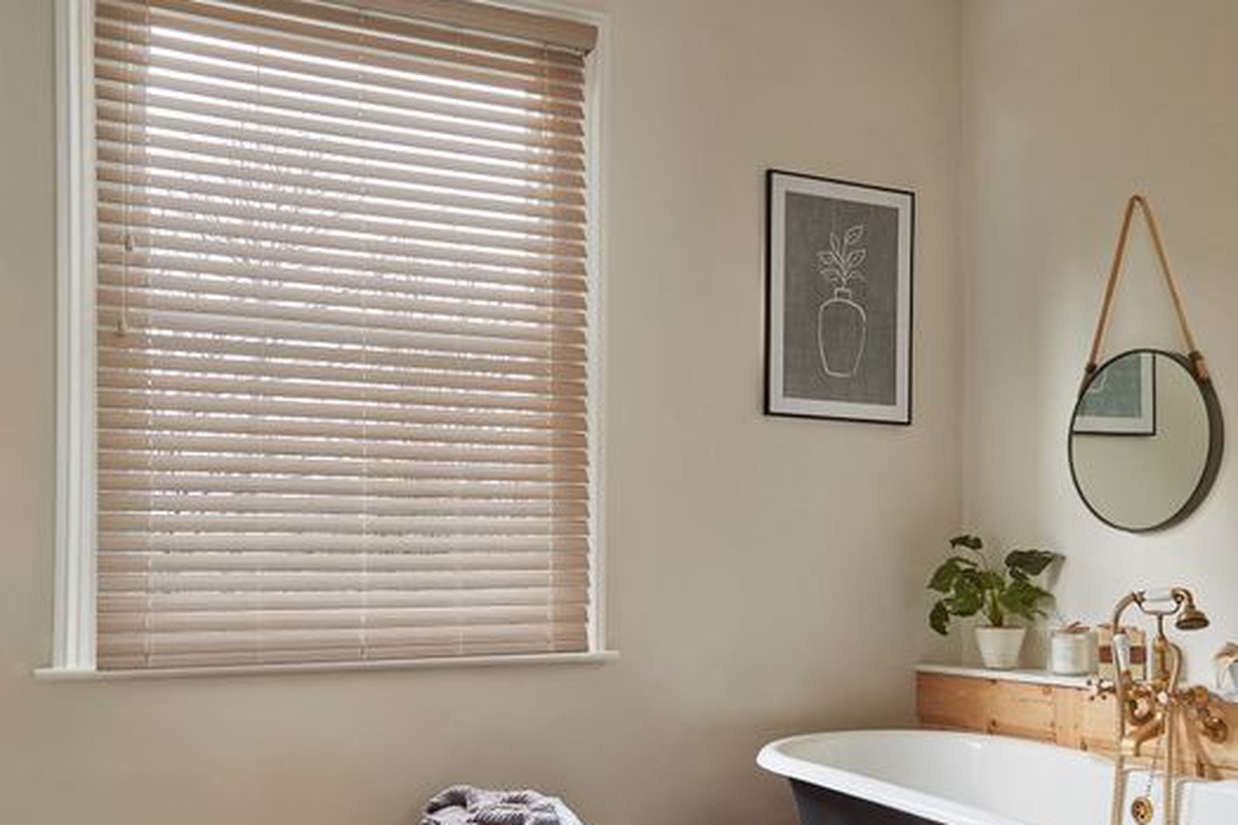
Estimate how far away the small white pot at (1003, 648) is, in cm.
359.8
